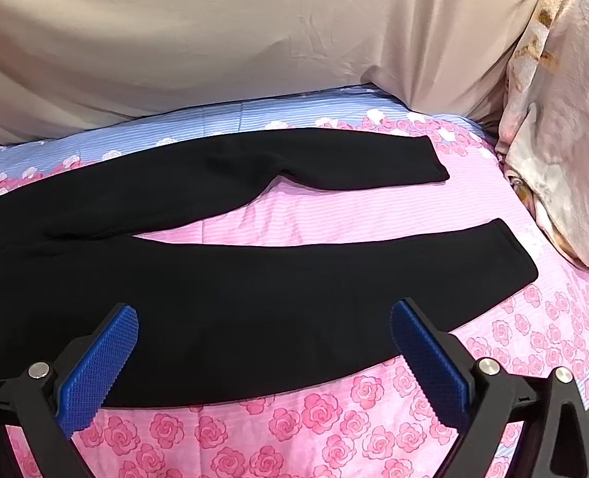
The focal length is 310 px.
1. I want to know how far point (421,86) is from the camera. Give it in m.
0.519 m.
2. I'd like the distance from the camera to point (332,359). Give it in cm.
29.3 cm, roughly.
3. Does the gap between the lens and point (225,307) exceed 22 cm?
Yes.
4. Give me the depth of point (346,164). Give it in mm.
Roughly 456 mm from the viewpoint.
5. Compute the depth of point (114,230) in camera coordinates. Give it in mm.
Point (114,230) sits about 364 mm away.
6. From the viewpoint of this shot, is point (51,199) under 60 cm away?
Yes.
